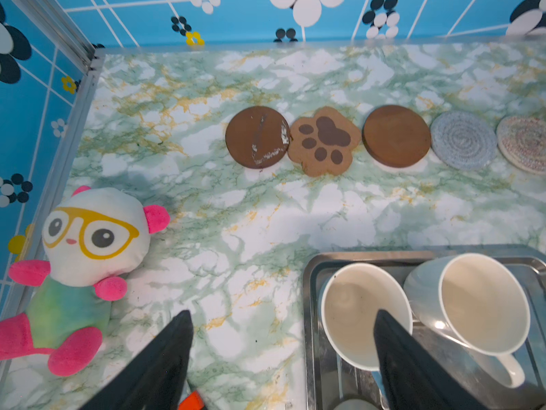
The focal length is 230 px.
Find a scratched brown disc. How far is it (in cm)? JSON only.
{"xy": [257, 135], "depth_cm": 39.5}
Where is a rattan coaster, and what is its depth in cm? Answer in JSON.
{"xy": [530, 142], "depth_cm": 37.9}
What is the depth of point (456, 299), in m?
0.28
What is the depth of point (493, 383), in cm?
28.0
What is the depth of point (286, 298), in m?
0.32
